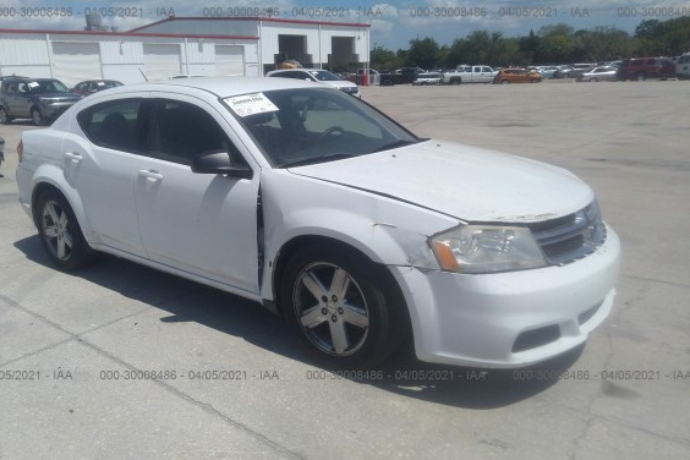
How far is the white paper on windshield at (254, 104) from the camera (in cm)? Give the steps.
Edges: (223, 100), (279, 110)
Actual size ≈ 37.9 cm
Size in pixels = √((279 - 223)² + (110 - 100)²) = 57 px
Focal length ≈ 650 px
Distance = focal length · actual size / size in pixels = 650 · 37.9 / 57 = 432.2 cm
